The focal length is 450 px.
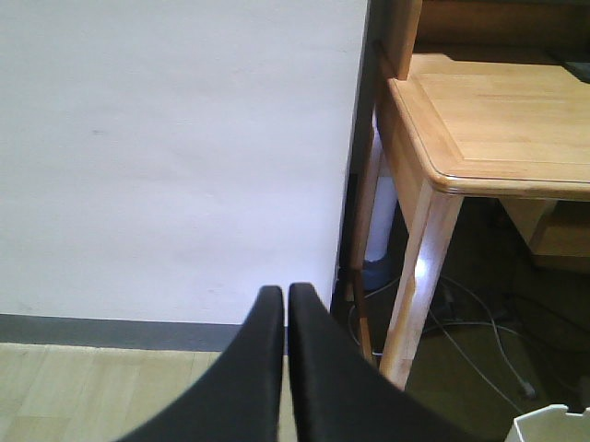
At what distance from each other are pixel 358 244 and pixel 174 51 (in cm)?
72.5

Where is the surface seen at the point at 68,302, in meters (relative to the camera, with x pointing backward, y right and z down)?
(-1.099, -0.518, 0.242)

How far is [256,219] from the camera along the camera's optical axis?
93.2 centimetres

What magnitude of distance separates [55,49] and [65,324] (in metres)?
0.700

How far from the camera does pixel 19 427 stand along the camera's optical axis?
3.329 ft

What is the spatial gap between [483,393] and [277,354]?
1.236 metres

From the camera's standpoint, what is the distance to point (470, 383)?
1.151m

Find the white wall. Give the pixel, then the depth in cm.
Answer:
(167, 157), 85.1 cm

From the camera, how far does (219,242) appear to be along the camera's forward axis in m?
0.973

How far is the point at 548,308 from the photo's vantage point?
1357mm

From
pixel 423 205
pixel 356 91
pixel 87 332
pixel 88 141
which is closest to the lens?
pixel 423 205

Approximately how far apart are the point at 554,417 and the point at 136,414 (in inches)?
32.97

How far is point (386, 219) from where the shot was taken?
4.132 feet

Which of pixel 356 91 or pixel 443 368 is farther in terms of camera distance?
pixel 443 368

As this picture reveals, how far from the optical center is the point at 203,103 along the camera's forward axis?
787mm

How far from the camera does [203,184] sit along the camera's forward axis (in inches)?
34.86

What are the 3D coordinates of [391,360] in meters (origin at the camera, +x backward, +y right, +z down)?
(-0.757, 0.175, 0.263)

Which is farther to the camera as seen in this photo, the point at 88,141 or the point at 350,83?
the point at 88,141
